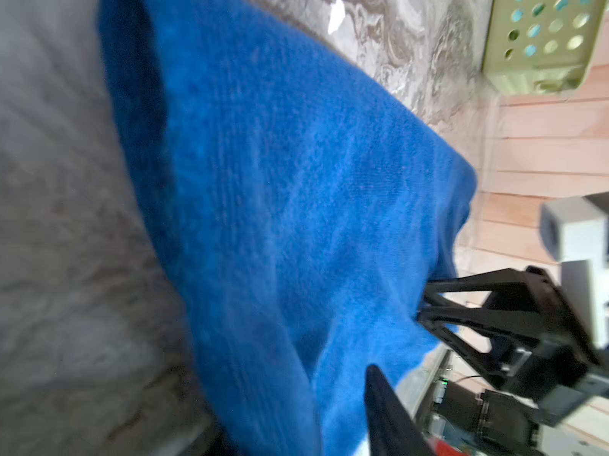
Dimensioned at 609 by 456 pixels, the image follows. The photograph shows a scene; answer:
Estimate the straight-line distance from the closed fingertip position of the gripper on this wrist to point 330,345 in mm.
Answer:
18

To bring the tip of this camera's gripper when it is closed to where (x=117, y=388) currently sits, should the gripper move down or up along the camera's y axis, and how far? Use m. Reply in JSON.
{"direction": "up", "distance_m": 0.019}

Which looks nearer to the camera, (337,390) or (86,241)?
(86,241)

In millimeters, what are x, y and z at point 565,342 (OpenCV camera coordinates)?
(169, 69, 155)

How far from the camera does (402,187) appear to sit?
0.436 feet

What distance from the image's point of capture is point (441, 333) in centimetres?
20.1

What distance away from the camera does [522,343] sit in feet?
0.532

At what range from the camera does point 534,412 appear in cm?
17.2

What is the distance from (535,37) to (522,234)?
1.655 feet

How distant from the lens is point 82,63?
4.6cm

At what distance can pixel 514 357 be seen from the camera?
0.569 ft

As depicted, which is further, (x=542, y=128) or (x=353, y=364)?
(x=542, y=128)

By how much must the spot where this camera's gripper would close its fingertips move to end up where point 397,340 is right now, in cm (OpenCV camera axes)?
(5.8, 1.7, 7.1)

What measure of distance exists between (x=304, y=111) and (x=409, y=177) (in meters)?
0.084

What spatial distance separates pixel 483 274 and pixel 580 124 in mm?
555

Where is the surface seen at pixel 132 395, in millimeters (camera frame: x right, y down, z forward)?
(-41, 37, 62)

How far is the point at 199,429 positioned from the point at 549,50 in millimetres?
360

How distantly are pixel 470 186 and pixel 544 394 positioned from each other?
0.539 ft

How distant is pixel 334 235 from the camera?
0.325 ft

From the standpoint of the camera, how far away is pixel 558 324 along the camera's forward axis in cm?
16.3

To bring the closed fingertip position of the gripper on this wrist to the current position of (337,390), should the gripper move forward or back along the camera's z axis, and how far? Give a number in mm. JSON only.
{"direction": "forward", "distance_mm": 30}

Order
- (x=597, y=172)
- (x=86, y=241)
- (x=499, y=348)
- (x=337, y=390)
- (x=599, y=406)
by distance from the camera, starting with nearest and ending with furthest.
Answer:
(x=86, y=241)
(x=337, y=390)
(x=499, y=348)
(x=597, y=172)
(x=599, y=406)

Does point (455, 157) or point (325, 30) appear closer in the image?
point (325, 30)

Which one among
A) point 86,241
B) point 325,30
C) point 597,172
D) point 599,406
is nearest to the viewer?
point 86,241

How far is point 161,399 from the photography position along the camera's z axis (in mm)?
67

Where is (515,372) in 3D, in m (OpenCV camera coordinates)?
(0.152, 0.098, 0.174)

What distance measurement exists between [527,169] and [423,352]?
1.930ft
